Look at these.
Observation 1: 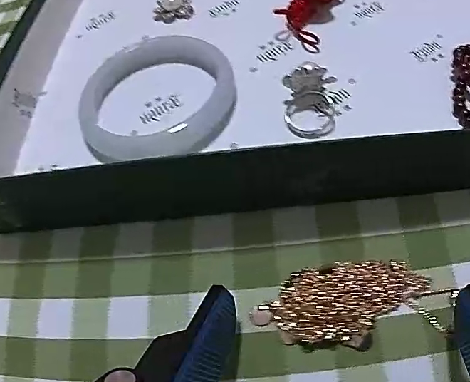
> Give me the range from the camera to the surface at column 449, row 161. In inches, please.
5.1 inches.
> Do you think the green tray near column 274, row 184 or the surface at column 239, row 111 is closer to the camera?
The green tray near column 274, row 184.
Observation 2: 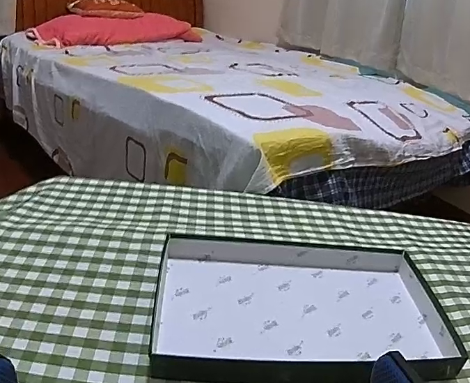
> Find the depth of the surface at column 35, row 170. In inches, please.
75.6 inches.
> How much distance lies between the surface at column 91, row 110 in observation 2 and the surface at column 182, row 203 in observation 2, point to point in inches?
26.9 inches.
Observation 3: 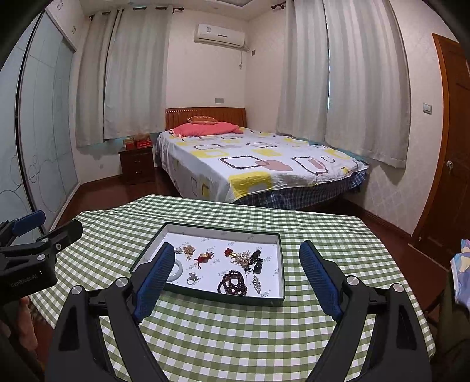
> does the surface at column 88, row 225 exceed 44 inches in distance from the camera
No.
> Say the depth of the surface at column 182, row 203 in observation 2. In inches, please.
28.6 inches.
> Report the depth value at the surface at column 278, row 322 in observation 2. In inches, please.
18.0 inches.
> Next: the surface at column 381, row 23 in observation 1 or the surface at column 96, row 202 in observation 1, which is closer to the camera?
The surface at column 96, row 202 in observation 1.
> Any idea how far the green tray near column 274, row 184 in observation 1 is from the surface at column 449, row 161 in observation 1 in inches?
2.2 inches.
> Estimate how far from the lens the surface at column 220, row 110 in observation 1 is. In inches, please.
6.8 inches.
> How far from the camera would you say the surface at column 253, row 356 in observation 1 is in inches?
5.0 inches.
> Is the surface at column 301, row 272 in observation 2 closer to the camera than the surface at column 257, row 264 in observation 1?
No.
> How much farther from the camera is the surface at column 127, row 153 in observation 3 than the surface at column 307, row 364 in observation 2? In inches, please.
61.2 inches.
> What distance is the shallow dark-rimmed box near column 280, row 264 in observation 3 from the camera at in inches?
15.1 inches.
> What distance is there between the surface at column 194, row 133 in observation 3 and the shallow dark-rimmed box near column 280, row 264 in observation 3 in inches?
81.3 inches.
